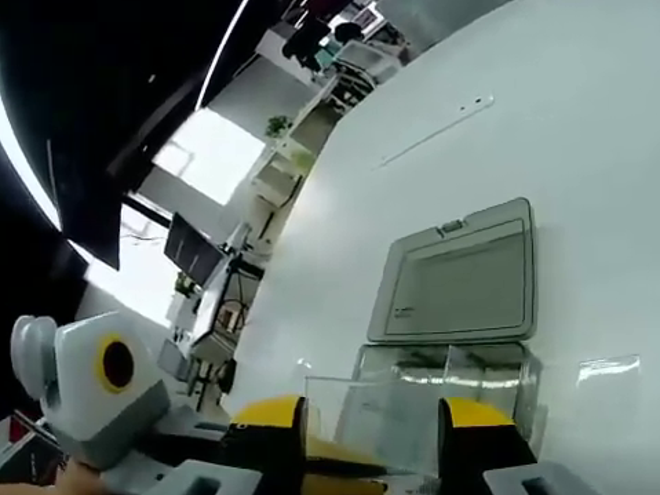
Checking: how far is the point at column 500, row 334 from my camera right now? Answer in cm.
~17 centimetres

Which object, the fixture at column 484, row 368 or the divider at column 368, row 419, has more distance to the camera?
the divider

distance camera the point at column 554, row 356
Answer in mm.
~149 millimetres

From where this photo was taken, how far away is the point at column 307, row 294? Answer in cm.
~55 centimetres

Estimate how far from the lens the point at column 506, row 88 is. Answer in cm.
~35 centimetres

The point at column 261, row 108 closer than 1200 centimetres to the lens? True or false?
true

